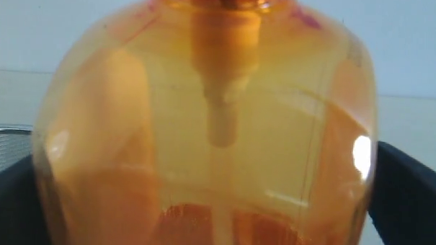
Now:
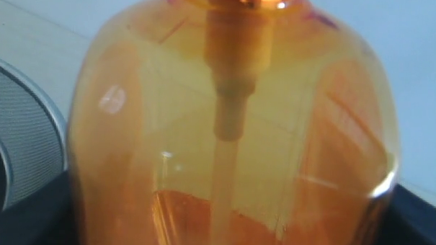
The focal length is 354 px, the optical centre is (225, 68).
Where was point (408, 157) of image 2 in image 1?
out of view
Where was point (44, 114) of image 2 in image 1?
moved
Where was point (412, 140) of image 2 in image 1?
out of view
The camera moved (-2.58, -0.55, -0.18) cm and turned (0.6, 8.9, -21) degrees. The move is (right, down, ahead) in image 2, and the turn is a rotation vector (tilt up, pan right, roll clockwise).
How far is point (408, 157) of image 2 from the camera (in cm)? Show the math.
In image 1: out of view, so can't triangulate
Depth by eye ≈ 48.6 cm
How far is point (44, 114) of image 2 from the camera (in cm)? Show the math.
In image 1: it moved, so can't triangulate
Depth by eye ≈ 21.8 cm
